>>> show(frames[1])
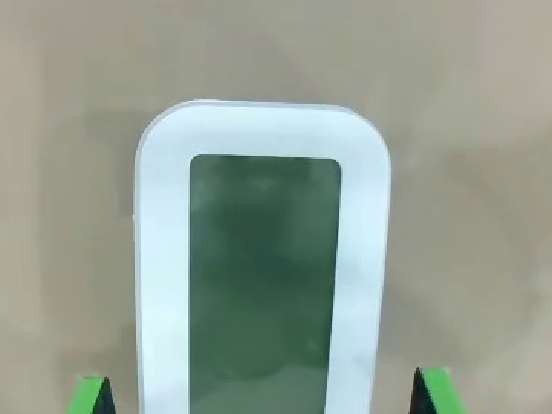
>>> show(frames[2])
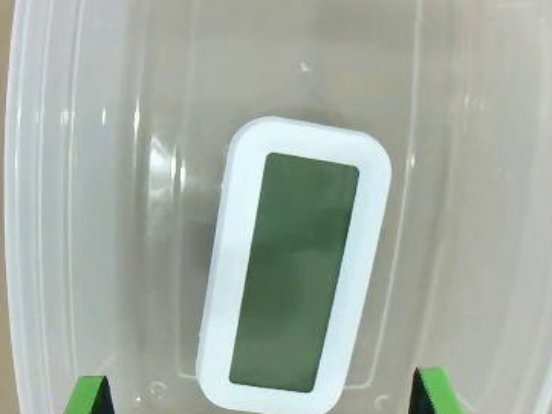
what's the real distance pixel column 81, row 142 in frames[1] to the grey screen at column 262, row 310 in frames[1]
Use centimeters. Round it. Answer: About 9 cm.
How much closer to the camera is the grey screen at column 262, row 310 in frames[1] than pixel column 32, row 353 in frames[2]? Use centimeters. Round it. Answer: 4 cm.
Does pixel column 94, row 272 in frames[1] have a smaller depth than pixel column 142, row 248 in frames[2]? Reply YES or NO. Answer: YES.
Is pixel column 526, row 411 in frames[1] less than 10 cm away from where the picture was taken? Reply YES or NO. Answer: NO.
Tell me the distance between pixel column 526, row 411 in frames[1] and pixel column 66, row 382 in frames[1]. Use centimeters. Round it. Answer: About 20 cm.
